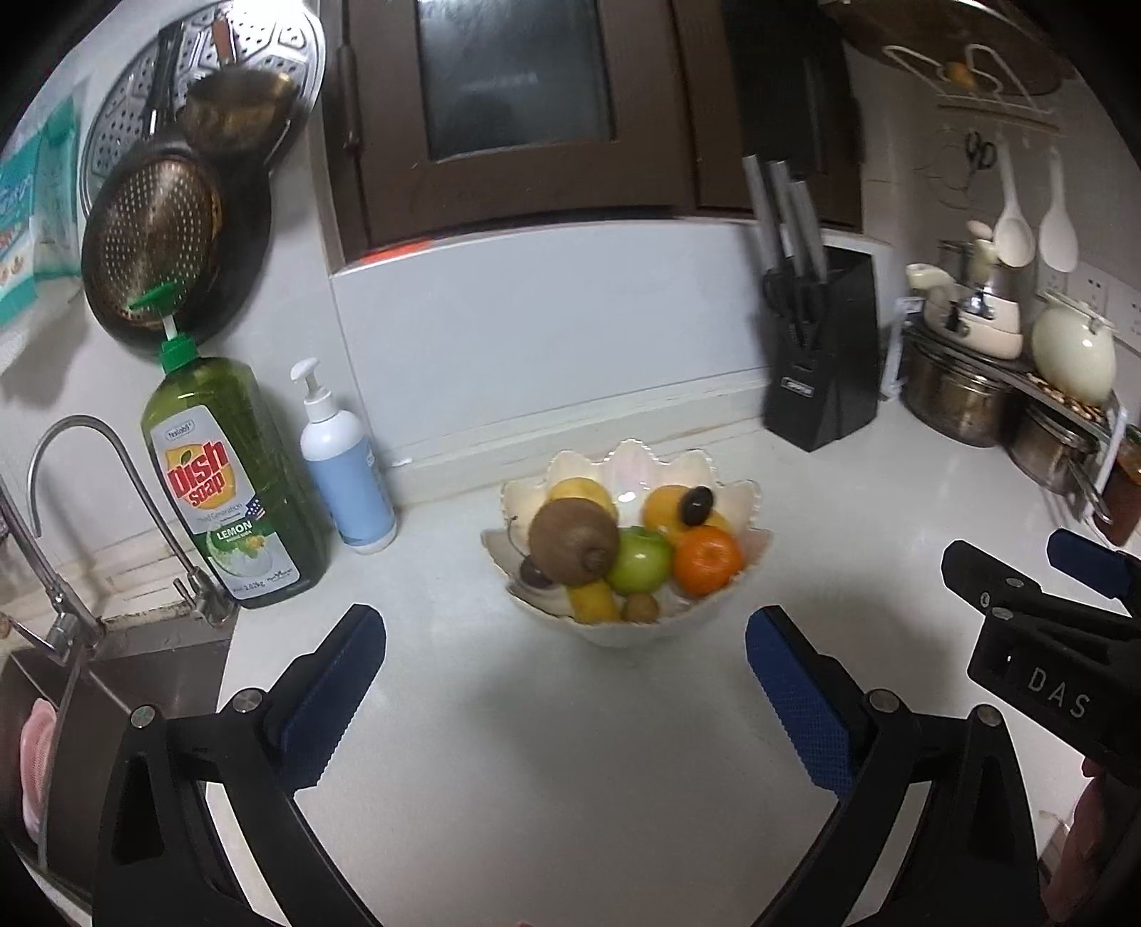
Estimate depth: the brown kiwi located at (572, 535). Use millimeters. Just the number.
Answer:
259
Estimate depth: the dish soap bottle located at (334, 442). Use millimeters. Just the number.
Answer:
322
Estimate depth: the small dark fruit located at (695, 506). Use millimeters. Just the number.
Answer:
290
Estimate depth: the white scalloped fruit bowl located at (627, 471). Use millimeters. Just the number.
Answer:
376
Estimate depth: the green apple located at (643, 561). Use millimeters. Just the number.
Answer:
280
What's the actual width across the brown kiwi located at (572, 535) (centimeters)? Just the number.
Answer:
5.5
